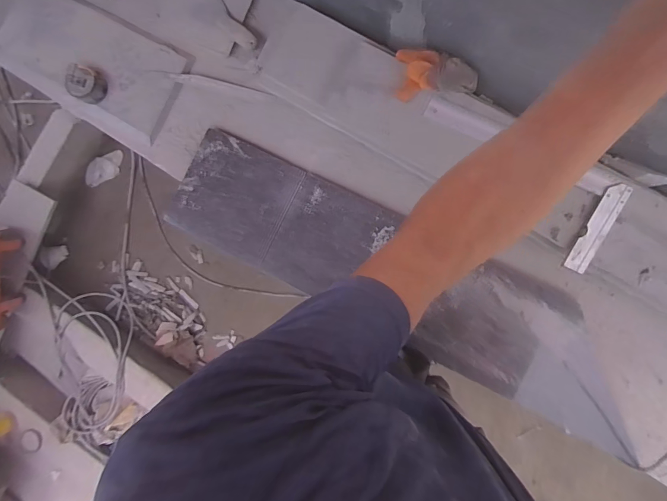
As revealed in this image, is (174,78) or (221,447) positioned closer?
(221,447)

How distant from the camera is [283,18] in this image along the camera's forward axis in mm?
739

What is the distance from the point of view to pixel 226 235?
0.771m

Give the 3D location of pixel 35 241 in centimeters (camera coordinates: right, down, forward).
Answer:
(-121.5, -3.5, 150.5)

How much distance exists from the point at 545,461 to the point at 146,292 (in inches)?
72.06

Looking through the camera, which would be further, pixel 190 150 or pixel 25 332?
pixel 25 332

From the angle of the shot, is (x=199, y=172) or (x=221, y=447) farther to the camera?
(x=199, y=172)

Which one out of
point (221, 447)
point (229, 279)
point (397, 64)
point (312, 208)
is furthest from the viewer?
point (229, 279)

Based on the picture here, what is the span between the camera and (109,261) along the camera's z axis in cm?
171.3

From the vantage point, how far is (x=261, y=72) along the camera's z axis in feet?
2.513

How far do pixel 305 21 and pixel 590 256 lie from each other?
0.662m

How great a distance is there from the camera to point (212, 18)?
2.631 feet

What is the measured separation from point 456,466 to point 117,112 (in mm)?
896

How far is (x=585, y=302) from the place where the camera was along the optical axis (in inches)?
27.41

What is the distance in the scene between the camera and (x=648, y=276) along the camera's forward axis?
61.8 cm

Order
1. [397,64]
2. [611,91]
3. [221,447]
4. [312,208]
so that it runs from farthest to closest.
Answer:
[312,208] > [397,64] > [611,91] > [221,447]

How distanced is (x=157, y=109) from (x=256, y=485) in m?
0.834

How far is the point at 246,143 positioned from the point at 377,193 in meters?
0.287

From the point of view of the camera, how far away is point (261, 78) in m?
0.767

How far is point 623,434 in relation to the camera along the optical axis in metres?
0.684

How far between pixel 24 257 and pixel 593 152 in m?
1.883

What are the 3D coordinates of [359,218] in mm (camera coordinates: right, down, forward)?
(53, -63, 737)

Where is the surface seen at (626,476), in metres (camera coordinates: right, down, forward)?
(1.125, 0.870, 1.419)
